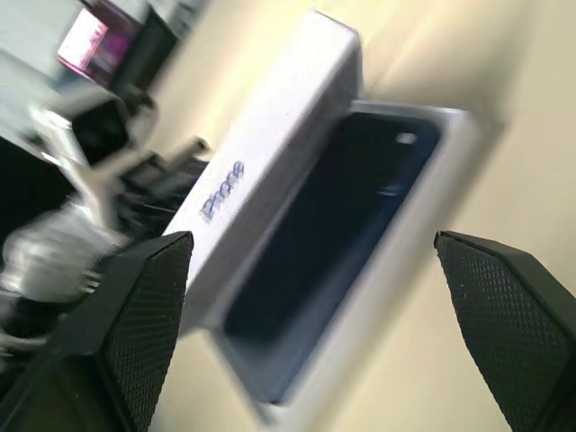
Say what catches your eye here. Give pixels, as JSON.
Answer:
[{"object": "phone", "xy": [333, 226]}]

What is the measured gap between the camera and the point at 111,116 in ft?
0.760

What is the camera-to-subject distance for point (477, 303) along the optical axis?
0.265ft

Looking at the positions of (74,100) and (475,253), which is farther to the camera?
(74,100)

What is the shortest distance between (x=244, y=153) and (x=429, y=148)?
0.286 ft

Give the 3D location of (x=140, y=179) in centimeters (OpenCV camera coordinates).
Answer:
(-9.8, -2.5, 24.3)

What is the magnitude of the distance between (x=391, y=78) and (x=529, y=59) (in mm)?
83

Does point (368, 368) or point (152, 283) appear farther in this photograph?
point (368, 368)

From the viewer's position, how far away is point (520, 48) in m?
0.169

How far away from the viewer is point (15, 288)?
0.306 m

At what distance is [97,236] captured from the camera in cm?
30.4

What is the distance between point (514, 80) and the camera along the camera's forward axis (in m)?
0.165

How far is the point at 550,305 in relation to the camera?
0.202ft

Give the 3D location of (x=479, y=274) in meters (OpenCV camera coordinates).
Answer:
(0.045, 0.014, 0.081)

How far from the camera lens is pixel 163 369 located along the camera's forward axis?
0.254 feet

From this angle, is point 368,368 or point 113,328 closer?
point 113,328

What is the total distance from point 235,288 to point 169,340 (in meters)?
0.157

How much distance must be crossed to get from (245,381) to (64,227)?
8.68 inches
